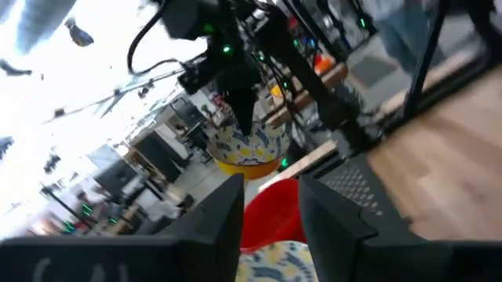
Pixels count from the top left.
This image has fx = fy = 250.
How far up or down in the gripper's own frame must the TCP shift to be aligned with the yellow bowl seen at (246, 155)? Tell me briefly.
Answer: Go 10.7 cm down.
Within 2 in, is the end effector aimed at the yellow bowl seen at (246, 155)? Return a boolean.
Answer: false
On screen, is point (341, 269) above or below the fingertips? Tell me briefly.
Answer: Point (341, 269) appears below the fingertips in the photo.
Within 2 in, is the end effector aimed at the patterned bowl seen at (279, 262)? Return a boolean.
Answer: false
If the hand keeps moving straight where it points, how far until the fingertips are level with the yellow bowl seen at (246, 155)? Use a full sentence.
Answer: The gripper's remaining advance to be level with the yellow bowl seen at (246, 155) is 29.2 cm.
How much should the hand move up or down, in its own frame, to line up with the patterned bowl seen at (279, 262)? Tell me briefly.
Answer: It's 15.3 cm down.
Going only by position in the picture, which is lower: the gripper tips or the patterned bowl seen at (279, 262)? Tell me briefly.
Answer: In the picture, the patterned bowl seen at (279, 262) appears lower than the gripper tips.
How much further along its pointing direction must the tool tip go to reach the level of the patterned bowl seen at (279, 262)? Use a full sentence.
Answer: The forward offset of the patterned bowl seen at (279, 262) from the gripper's fingertips along the approach axis is 11.1 cm.
